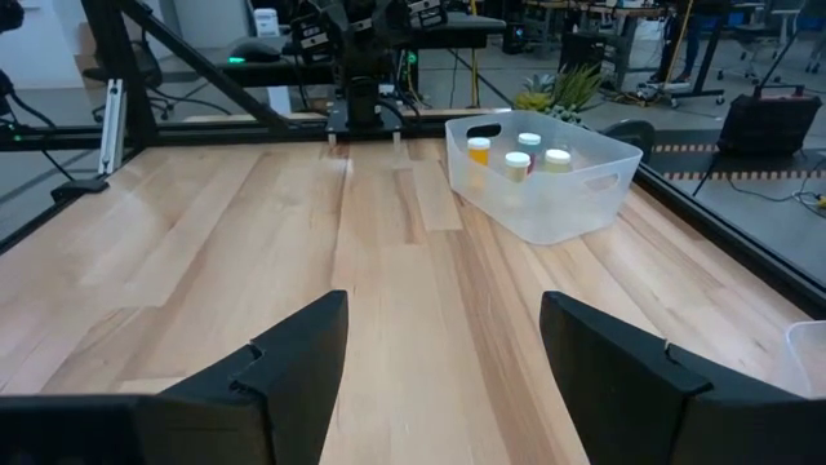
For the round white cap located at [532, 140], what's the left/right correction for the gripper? 5.4 inches right
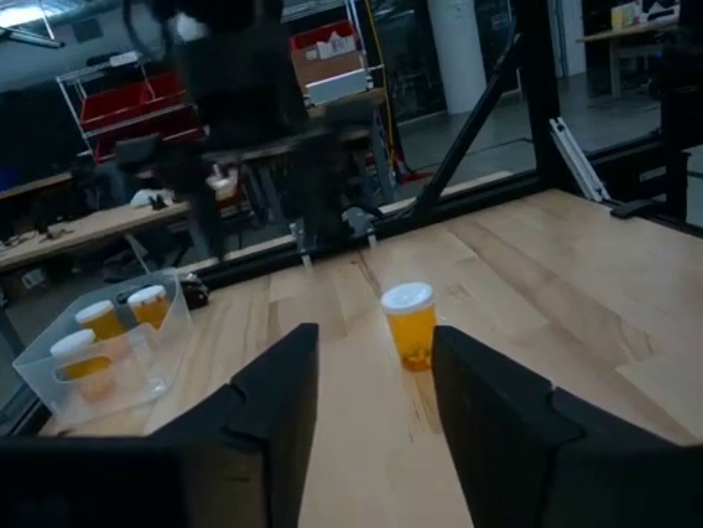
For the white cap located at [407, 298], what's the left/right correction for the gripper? 1.7 inches right
